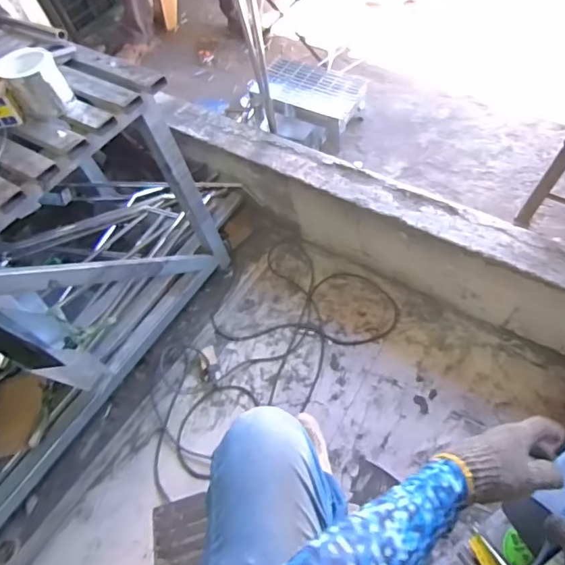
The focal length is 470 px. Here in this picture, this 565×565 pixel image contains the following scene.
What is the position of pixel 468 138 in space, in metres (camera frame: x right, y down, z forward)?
(0.662, -0.509, 1.529)

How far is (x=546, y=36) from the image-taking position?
184.9 centimetres

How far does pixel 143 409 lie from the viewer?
1.596 m

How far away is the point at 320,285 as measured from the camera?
1.687m

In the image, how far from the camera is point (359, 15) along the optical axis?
1.935m

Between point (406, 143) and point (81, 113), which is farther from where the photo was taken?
point (406, 143)

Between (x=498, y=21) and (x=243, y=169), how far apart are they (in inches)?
54.91

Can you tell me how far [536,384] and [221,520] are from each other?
1177mm

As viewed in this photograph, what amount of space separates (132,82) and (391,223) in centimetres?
78.9

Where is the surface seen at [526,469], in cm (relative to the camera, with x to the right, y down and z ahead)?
(27.6, 20.5, 52.8)

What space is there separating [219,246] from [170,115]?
0.510 metres

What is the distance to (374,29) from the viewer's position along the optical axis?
6.483 feet

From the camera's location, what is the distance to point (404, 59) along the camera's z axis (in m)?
2.052

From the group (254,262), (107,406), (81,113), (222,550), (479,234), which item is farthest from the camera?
(254,262)

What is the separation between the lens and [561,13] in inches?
70.69

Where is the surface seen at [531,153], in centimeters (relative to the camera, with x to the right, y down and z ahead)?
(87.9, -45.0, 148.9)

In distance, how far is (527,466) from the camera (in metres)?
0.531

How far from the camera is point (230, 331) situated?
1682mm

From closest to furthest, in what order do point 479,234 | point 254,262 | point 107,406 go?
point 479,234 < point 107,406 < point 254,262

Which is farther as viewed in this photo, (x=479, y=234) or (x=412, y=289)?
(x=412, y=289)

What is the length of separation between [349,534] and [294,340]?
45.85 inches

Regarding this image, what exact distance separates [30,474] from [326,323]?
878 millimetres

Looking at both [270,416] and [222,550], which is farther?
[270,416]
